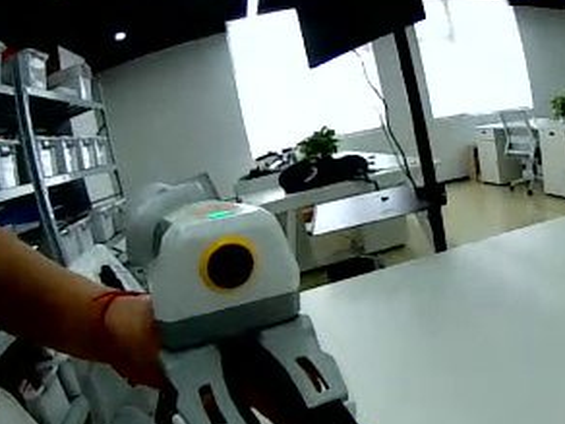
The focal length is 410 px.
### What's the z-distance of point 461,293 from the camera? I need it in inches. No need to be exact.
Around 26in.

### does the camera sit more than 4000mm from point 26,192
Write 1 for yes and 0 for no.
0

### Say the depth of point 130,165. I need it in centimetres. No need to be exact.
Roughly 466cm.

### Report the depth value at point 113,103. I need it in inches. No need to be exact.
It's 182in away.

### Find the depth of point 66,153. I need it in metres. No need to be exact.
It's about 2.38m away.

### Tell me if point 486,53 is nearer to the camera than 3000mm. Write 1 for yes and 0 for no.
0

